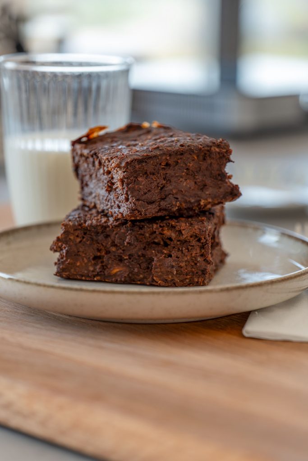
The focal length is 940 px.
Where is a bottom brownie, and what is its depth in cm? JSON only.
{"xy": [140, 248], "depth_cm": 40.1}
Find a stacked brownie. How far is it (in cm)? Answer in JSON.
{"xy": [147, 207], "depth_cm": 39.8}
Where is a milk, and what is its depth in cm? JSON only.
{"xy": [40, 176], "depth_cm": 52.9}
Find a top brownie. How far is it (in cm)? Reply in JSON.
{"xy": [152, 172], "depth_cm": 39.9}
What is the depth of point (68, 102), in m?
0.53
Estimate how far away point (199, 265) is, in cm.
39.6
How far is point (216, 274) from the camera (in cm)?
41.8
